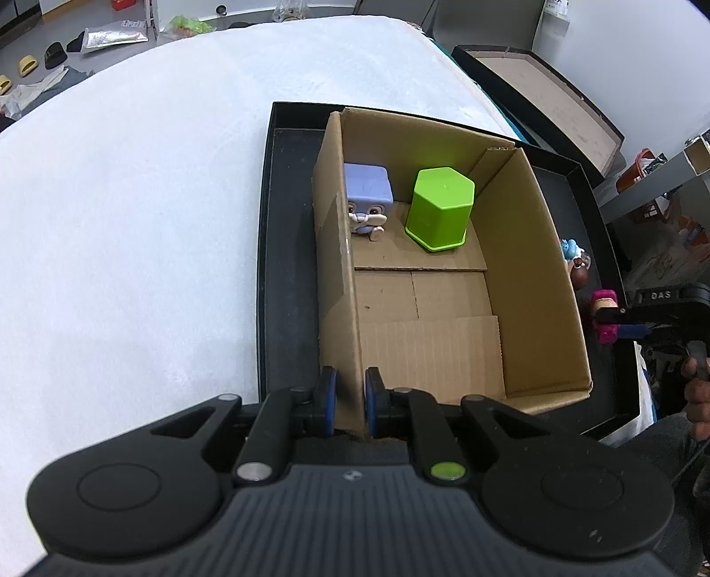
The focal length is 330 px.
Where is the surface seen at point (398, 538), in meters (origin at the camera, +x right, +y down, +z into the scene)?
(0.007, 0.037, 0.040)

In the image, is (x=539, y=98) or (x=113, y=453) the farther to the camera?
(x=539, y=98)

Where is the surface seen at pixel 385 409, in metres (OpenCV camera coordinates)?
(0.011, 0.036, 0.103)

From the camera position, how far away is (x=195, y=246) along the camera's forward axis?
245mm

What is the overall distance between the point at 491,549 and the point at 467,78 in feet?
1.784

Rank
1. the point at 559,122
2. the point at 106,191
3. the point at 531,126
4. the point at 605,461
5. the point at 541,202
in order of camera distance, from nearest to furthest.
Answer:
the point at 605,461
the point at 541,202
the point at 106,191
the point at 531,126
the point at 559,122

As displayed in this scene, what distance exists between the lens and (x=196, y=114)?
285 mm

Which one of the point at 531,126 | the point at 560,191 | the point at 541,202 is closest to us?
the point at 541,202

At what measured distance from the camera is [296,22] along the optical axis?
0.379 m

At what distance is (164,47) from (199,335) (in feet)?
1.345

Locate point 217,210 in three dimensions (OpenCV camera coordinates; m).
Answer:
(-0.113, -0.072, 0.258)

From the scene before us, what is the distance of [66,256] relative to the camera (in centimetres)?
21.1

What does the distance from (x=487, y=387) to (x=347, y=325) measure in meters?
0.159

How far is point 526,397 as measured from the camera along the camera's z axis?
21.7cm

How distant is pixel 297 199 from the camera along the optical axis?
0.278m

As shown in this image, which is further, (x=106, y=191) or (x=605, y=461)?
(x=106, y=191)

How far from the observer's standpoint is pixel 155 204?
0.246 m

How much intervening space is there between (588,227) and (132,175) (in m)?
0.543

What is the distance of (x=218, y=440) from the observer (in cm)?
6.9

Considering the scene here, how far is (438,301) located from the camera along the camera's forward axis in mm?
267

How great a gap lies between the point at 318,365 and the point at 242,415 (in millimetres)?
149

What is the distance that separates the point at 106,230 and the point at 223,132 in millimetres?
149

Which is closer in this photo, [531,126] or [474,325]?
[474,325]
